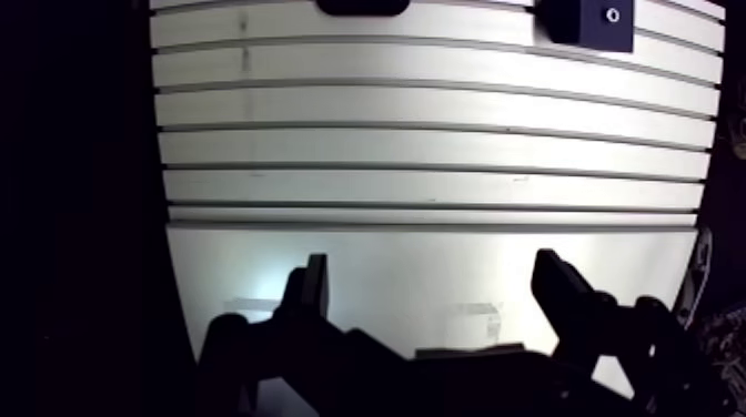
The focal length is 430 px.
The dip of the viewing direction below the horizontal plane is 70°.
